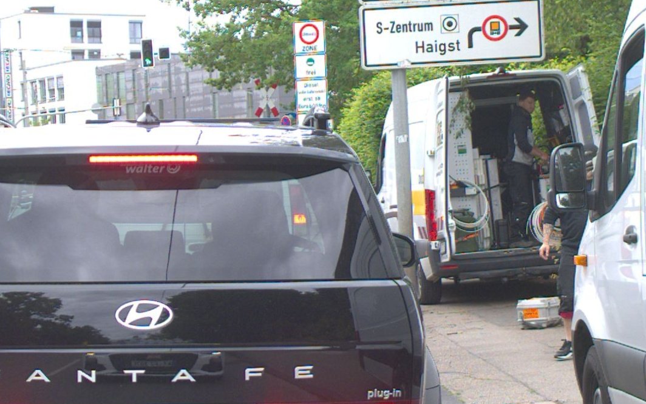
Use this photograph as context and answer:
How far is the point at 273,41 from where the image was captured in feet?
203

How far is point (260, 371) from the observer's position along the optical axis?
5.97m

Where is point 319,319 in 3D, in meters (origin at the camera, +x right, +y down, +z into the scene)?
(-0.01, 0.34, 6.04)

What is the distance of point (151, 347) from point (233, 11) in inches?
2233

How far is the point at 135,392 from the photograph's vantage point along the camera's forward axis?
5878 mm

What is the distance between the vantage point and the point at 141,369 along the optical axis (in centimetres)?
599

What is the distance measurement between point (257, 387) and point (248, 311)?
0.23 metres

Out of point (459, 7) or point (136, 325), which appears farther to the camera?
point (459, 7)

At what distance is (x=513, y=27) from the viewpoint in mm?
22905

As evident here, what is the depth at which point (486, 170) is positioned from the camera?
76.7 feet

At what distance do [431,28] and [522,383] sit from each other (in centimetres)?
836

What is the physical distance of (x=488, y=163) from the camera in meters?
23.4

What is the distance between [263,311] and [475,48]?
56.0 ft

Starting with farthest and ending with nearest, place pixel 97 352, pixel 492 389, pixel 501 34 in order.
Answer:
pixel 501 34 → pixel 492 389 → pixel 97 352

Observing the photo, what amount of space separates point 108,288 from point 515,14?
16.7 m

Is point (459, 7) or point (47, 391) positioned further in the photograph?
point (459, 7)

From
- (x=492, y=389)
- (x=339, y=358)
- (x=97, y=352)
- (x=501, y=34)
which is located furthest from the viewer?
(x=501, y=34)

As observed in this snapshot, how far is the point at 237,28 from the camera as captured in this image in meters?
64.2

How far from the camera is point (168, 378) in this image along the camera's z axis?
6.05m

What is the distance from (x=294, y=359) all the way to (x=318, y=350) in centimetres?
12

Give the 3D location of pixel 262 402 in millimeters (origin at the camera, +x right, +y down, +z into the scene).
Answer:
(-176, 581, 6075)

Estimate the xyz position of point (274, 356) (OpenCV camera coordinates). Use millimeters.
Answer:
(-140, 445, 6022)
